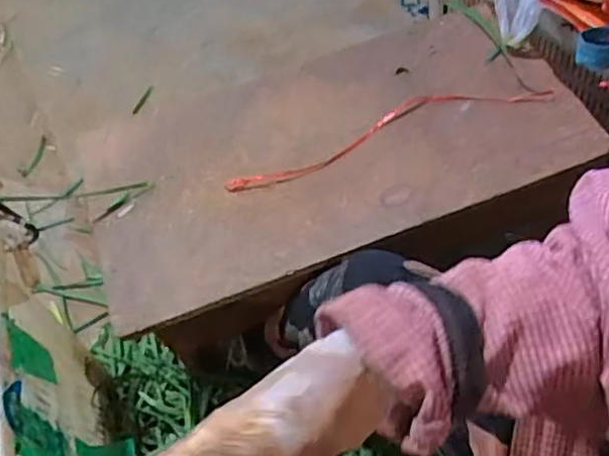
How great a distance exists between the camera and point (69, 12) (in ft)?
4.291

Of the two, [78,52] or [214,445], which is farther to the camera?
[78,52]

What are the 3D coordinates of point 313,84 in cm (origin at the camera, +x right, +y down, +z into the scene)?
(1.3, -18.0, 78.2)

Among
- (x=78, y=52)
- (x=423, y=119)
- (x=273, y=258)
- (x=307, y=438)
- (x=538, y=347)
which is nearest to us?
(x=307, y=438)

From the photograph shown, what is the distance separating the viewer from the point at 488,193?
26.39 inches

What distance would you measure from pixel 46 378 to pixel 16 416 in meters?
0.113

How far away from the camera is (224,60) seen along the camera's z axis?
1.251 metres

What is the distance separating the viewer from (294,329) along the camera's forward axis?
67.8 centimetres

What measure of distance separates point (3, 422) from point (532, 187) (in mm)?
548

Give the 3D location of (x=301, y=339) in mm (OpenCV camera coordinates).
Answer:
(-2, 115, 655)

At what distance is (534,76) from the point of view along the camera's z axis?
29.46 inches

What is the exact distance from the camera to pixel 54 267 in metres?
1.009

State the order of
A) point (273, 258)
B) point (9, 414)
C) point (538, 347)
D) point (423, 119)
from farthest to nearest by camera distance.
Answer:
point (423, 119), point (273, 258), point (9, 414), point (538, 347)

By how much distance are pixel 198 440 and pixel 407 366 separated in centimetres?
10.2

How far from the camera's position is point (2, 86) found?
1.272m

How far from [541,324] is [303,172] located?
16.93 inches

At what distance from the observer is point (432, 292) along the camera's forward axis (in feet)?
1.136

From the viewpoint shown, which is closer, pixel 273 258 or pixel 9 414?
pixel 9 414

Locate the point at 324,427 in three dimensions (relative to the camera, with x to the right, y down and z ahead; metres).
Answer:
(0.010, 0.088, 0.281)

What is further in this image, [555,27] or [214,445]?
[555,27]

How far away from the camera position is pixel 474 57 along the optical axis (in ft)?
2.557

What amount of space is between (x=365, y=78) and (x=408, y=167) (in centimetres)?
15.6

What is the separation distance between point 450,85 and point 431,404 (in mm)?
550
